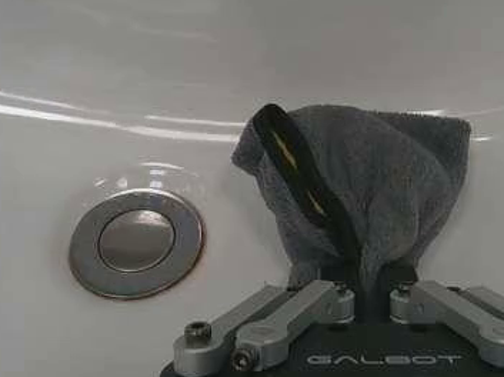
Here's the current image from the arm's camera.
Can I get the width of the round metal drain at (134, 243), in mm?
60 millimeters
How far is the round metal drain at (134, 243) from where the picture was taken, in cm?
25.7 centimeters
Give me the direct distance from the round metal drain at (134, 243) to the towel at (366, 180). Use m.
0.125 meters
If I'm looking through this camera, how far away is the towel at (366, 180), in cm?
19.6 centimeters
